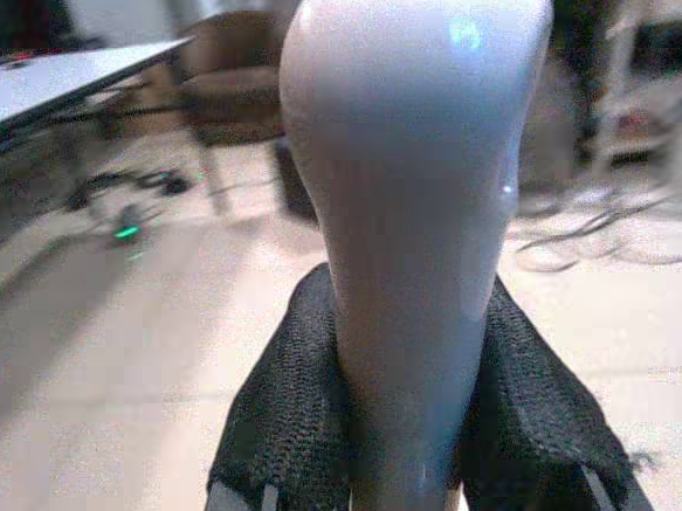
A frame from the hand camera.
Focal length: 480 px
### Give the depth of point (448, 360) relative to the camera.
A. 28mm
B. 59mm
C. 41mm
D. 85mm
B

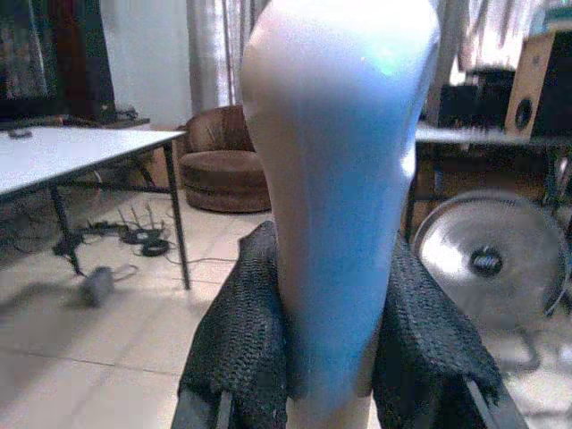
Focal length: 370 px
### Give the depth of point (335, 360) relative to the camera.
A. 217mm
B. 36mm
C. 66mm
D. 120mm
C

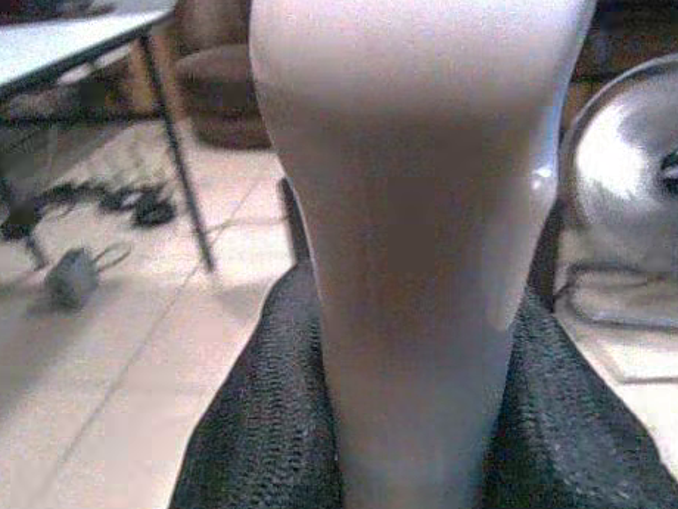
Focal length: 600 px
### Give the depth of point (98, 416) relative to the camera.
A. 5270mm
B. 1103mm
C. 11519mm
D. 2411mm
B

